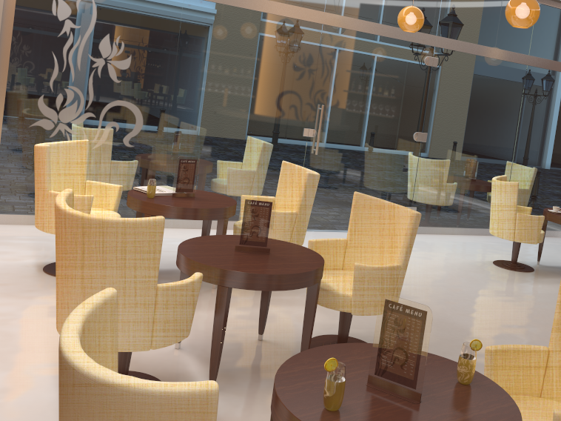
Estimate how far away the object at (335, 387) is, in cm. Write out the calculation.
Edge pixels: (334, 357), (333, 411)
Actual span: about 17.3 cm
Apparent span = sqrt((334 - 333)^2 + (411 - 357)^2) = 54 px
Focal length: about 660 px
Distance from the camera = focal length * actual span / apparent span = 660 * 17.3 / 54 = 211.4 cm
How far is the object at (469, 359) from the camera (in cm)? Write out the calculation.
Edge pixels: (475, 338), (462, 384)
Actual span: about 17.8 cm
Apparent span = sqrt((475 - 462)^2 + (384 - 338)^2) = 48 px
Distance from the camera = focal length * actual span / apparent span = 660 * 17.8 / 48 = 244.8 cm
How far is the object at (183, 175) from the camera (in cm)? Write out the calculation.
Edge pixels: (188, 158), (183, 197)
Actual span: about 32.4 cm
Apparent span = sqrt((188 - 183)^2 + (197 - 158)^2) = 39 px
Distance from the camera = focal length * actual span / apparent span = 660 * 32.4 / 39 = 548.3 cm
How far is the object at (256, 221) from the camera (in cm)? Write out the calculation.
Edge pixels: (257, 197), (253, 251)
Actual span: about 32.9 cm
Apparent span = sqrt((257 - 253)^2 + (251 - 197)^2) = 54 px
Distance from the camera = focal length * actual span / apparent span = 660 * 32.9 / 54 = 402.1 cm
